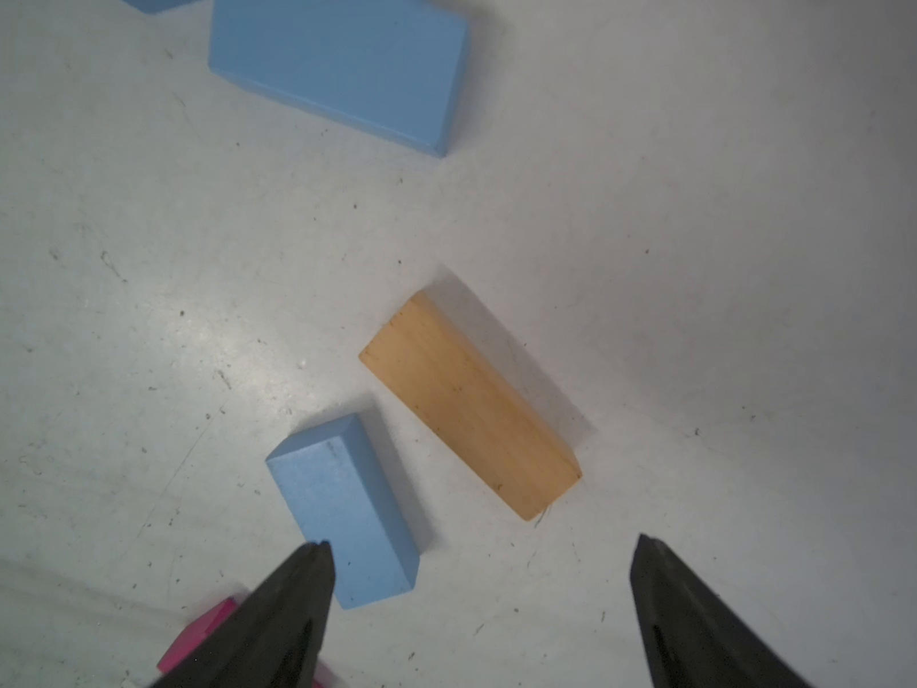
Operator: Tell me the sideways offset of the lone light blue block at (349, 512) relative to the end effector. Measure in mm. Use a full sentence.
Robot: Measured left/right from the fingertips, the lone light blue block at (349, 512) sits 45 mm to the left.
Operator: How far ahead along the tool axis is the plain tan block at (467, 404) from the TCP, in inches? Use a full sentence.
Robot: The forward distance from the fingertips along the approach axis to the plain tan block at (467, 404) is 1.3 in.
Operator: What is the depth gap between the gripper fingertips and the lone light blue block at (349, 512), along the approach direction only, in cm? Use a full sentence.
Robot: The axial distance from the jaws to the lone light blue block at (349, 512) is 2.7 cm.
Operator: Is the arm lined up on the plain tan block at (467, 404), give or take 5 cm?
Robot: Yes
